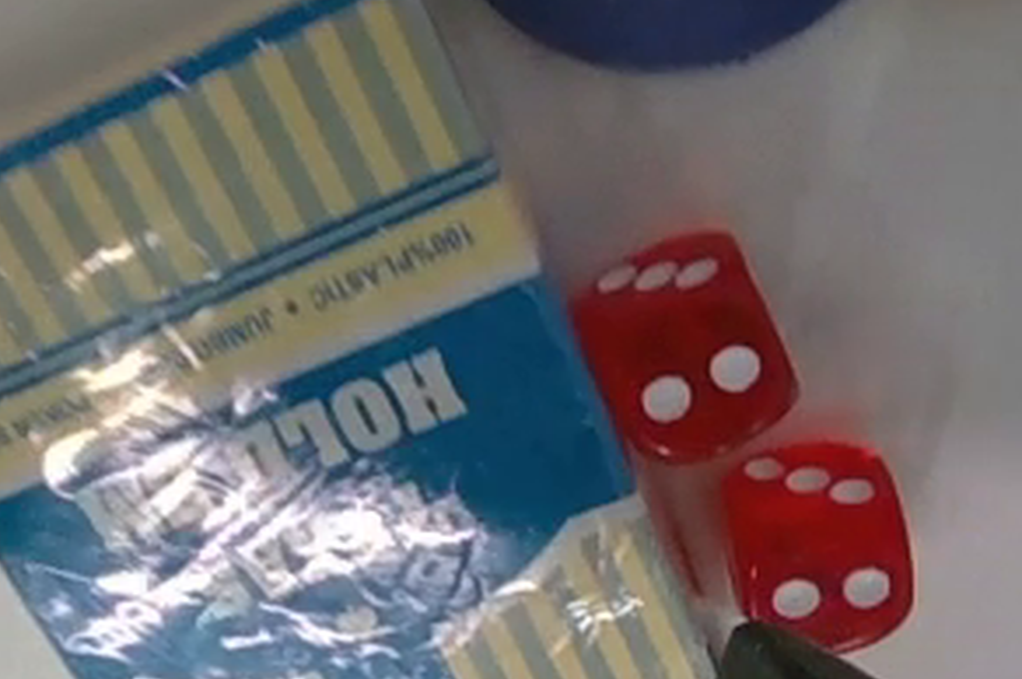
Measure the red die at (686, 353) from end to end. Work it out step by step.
True span ≈ 2.1 cm
Edge pixels: (642, 254), (727, 446)
Apparent span = √((727 - 642)² + (446 - 254)²) = 210 px
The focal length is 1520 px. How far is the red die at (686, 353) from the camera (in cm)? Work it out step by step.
Depth = focal length × true span / apparent span = 1520 × 2.1 / 210 = 15.2 cm
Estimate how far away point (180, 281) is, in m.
0.143
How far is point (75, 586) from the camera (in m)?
0.160
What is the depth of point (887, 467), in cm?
16.0
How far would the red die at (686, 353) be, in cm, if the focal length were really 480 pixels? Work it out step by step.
Depth = focal length × true span / apparent span = 480 × 2.1 / 210 = 4.8 cm
